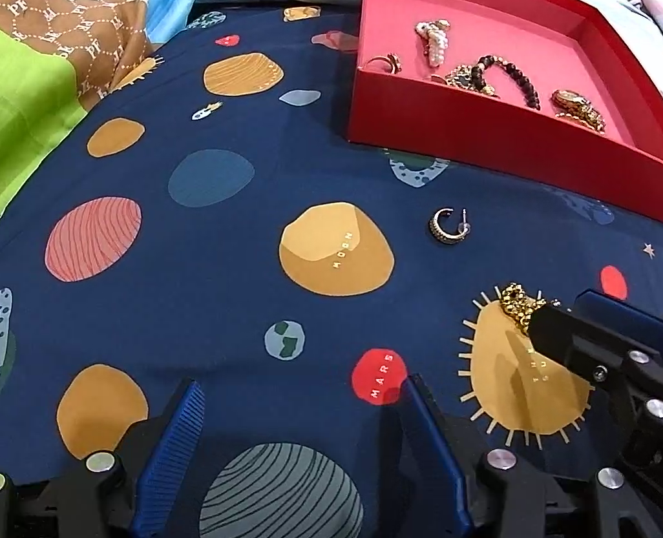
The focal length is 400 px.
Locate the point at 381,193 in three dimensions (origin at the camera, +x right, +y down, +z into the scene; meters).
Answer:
(0.024, -0.035, 0.183)

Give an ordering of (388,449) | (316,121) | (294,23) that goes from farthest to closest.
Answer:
(294,23) → (316,121) → (388,449)

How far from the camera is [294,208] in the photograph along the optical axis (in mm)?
173

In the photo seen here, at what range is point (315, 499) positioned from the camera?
0.11 meters

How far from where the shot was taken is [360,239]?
167 mm

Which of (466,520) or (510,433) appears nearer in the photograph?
(466,520)

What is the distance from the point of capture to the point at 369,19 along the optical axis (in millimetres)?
270

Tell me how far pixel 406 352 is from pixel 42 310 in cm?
14.5

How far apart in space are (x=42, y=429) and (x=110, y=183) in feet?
0.41

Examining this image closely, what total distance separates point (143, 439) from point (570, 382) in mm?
156

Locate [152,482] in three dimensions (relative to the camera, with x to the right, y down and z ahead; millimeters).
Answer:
(-38, 46, 70)

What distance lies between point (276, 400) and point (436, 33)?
0.27m

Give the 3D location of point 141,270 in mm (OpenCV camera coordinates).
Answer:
(-76, 0, 147)

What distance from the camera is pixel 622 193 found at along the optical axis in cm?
19.3

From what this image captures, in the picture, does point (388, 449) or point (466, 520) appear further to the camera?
point (388, 449)

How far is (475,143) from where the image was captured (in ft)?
0.62

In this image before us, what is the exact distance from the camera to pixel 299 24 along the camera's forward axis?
0.30 m

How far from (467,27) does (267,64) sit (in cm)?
17.9

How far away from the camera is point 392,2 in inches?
11.39

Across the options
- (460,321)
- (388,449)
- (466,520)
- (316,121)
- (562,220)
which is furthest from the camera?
(316,121)

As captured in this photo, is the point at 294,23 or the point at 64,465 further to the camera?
the point at 294,23

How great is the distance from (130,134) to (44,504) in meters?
0.20

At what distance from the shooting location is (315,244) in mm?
163
